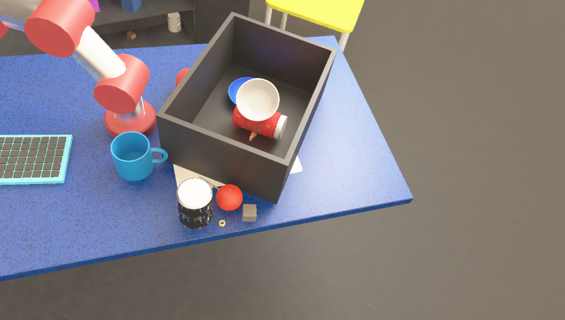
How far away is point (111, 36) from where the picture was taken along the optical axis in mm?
2282

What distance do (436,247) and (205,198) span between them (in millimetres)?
1361

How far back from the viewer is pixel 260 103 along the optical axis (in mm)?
1031

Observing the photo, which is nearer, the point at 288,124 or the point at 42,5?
the point at 42,5

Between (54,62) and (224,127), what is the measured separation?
0.507 m

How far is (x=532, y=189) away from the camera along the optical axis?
7.009 feet

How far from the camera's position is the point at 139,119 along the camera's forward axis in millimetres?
1011

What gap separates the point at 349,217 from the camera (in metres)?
1.881

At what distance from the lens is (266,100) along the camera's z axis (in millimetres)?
1032

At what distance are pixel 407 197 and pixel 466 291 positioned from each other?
96.5 centimetres

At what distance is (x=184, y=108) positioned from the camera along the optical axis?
98.7 cm

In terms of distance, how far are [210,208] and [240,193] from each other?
0.084 meters

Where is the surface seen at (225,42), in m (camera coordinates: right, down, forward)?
(-0.152, -0.314, 1.105)

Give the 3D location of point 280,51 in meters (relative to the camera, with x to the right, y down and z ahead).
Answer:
(-0.005, -0.298, 1.131)

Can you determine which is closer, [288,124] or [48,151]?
[48,151]

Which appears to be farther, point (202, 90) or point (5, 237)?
point (202, 90)

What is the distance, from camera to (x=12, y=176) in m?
0.915
